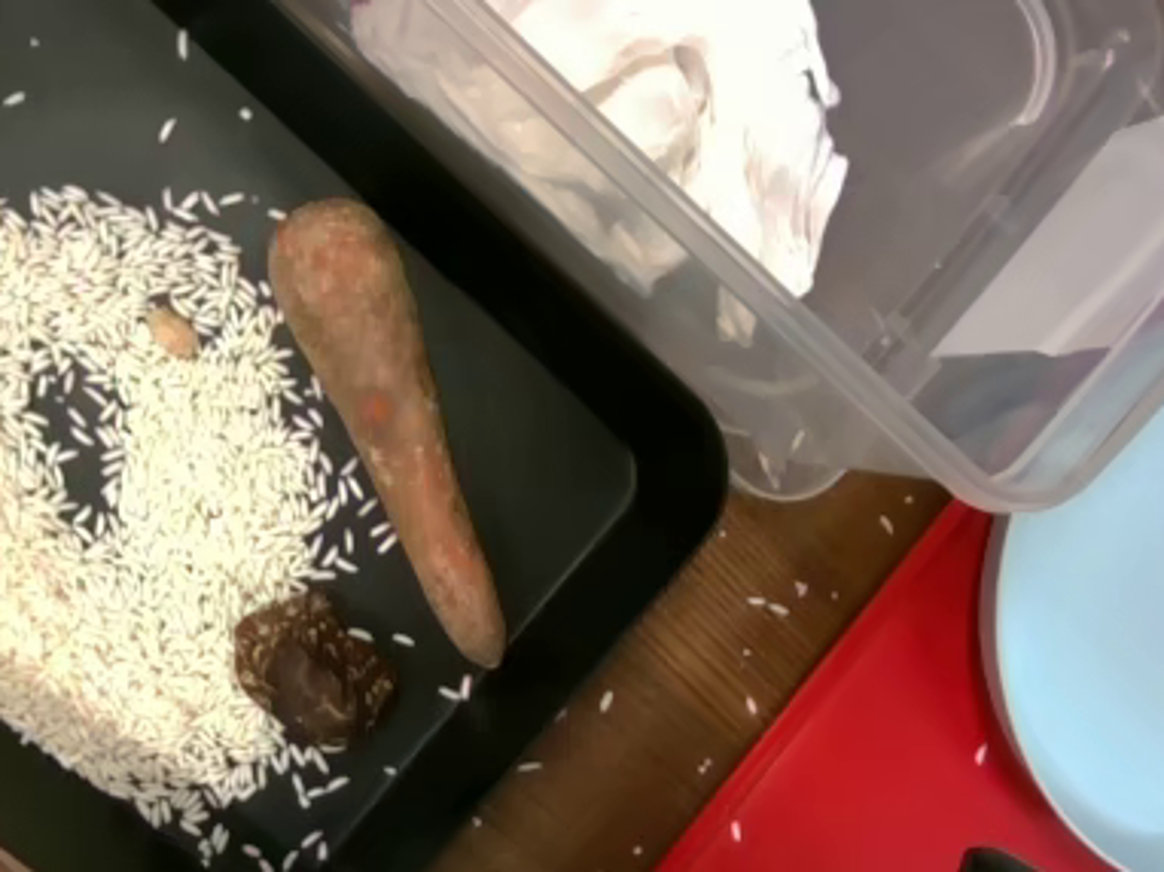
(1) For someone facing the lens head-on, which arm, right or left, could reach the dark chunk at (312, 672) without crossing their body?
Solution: right
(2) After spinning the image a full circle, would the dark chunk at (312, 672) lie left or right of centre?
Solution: left
